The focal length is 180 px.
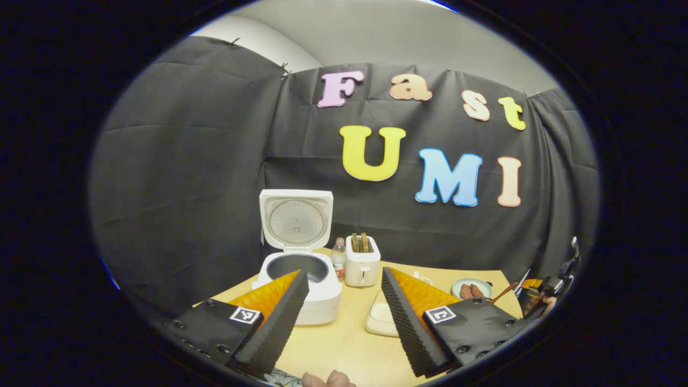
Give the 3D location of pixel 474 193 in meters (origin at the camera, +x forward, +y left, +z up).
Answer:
(0.751, -0.710, 0.025)

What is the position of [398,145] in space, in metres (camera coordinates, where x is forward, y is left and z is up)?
(0.858, -0.287, 0.318)

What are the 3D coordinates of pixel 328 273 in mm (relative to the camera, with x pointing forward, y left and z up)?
(513, 57, -285)

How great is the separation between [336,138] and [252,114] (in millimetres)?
602

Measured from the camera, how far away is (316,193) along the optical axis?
58.1 cm

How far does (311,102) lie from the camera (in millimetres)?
967

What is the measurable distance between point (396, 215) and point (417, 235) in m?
0.180

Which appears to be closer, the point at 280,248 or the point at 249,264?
the point at 280,248

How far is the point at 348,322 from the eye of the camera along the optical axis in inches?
17.15

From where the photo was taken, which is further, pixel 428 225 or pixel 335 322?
pixel 428 225

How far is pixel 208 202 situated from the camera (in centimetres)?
72.0

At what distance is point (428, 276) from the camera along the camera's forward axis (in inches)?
27.81

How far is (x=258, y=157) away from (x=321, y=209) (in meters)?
0.728

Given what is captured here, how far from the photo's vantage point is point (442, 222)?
2.746 ft

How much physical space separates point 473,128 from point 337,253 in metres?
1.044

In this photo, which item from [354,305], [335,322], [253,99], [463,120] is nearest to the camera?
[335,322]

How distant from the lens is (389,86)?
817 mm

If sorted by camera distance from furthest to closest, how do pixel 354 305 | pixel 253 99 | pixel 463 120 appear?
pixel 253 99, pixel 463 120, pixel 354 305

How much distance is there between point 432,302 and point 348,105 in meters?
1.094

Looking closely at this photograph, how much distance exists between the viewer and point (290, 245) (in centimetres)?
62.2

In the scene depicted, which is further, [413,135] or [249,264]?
[249,264]

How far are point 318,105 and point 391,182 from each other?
2.363ft

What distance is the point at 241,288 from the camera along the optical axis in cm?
54.3
